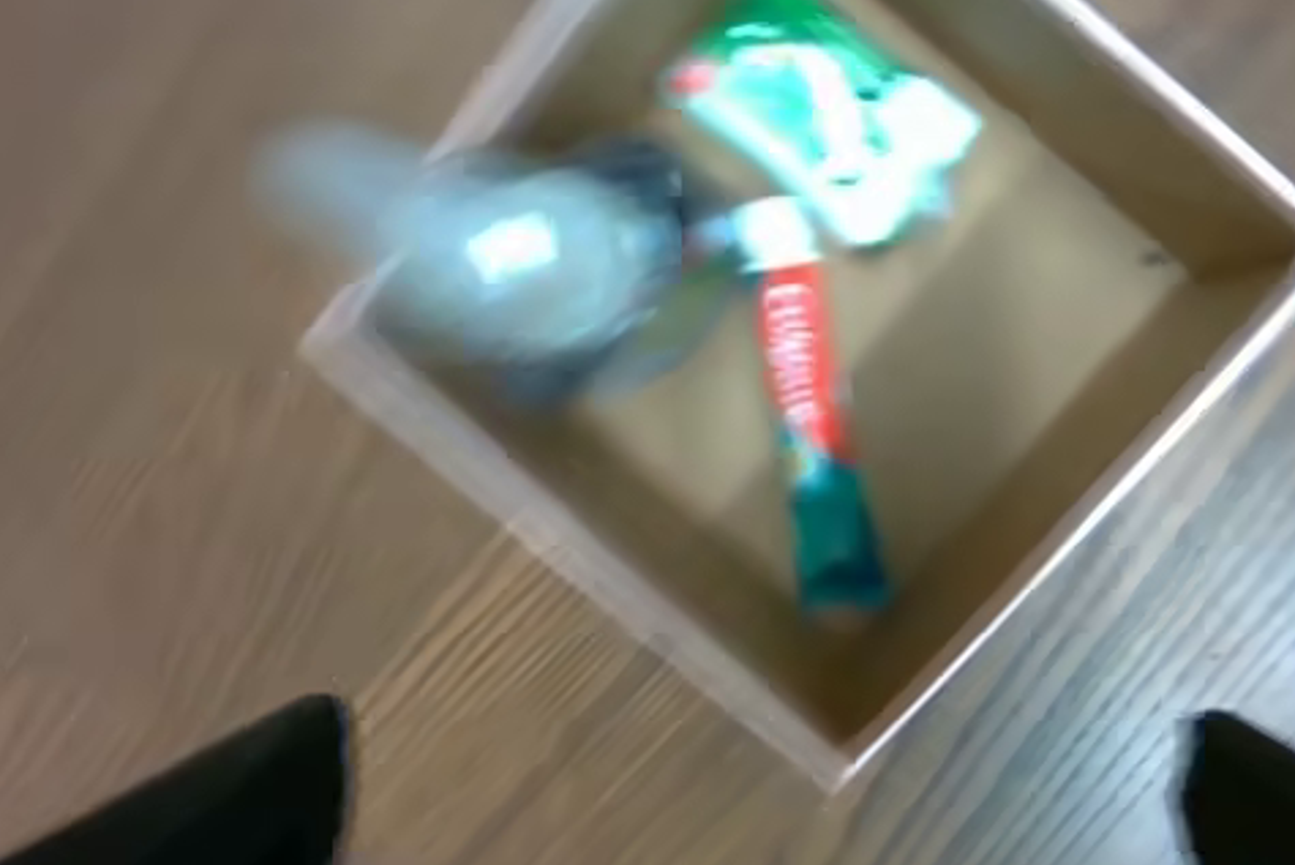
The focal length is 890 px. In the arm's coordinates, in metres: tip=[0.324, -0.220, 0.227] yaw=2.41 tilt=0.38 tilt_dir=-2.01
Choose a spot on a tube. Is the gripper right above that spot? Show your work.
Tube: pixel (805, 440)
Going straight down, the gripper lands at: (838, 464)
Error right in the image: about -0.012 m
Error up in the image: about 0.008 m
Image right, in the arm's axes = (cos(yaw), sin(yaw)) = (cos(2.41), sin(2.41)) = (-0.744, 0.668)
Image up, in the arm's axes = (-sin(yaw), cos(yaw)) = (-0.668, -0.744)
Move = error right * image right + error up * image up = -0.012 * (-0.744, 0.668) + 0.008 * (-0.668, -0.744) = (0.004, -0.014) m
Goal = tip + move = (0.324, -0.220) + (0.004, -0.014) = (0.328, -0.234) m
Length of the move = sqrt(0.004^2 + (-0.014)^2) = 0.015 m
Lined up (within 0.02 m)? 0.015 < 0.02, so yes
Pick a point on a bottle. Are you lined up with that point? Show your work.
Bottle: pixel (524, 263)
Going straight down, the gripper lands at: (838, 464)
Error right in the image: about -0.054 m
Error up in the image: about 0.057 m
Image right, in the arm's axes = (cos(yaw), sin(yaw)) = (cos(2.41), sin(2.41)) = (-0.744, 0.668)
Image up, in the arm's axes = (-sin(yaw), cos(yaw)) = (-0.668, -0.744)
Move = error right * image right + error up * image up = -0.054 * (-0.744, 0.668) + 0.057 * (-0.668, -0.744) = (0.002, -0.078) m
Goal = tip + move = (0.324, -0.220) + (0.002, -0.078) = (0.326, -0.298) m
Length of the move = sqrt(0.002^2 + (-0.078)^2) = 0.078 m
Lined up (within 0.02 m)? 0.078 >= 0.02, so no
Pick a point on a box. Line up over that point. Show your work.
Box: pixel (1100, 495)
Going straight down, the gripper lands at: (838, 464)
Error right in the image: about 0.068 m
Error up in the image: about 0.006 m (measured parallel to the ground, though from here the point appears below the landing spot)
Image right, in the arm's axes = (cos(yaw), sin(yaw)) = (cos(2.41), sin(2.41)) = (-0.744, 0.668)
Image up, in the arm's axes = (-sin(yaw), cos(yaw)) = (-0.668, -0.744)
Move = error right * image right + error up * image up = 0.068 * (-0.744, 0.668) + 0.006 * (-0.668, -0.744) = (-0.055, 0.041) m
Goal = tip + move = (0.324, -0.220) + (-0.055, 0.041) = (0.269, -0.179) m
Length of the move = sqrt((-0.055)^2 + 0.041^2) = 0.069 m
Lined up before the move (within 0.02 m)? 0.069 >= 0.02, so no
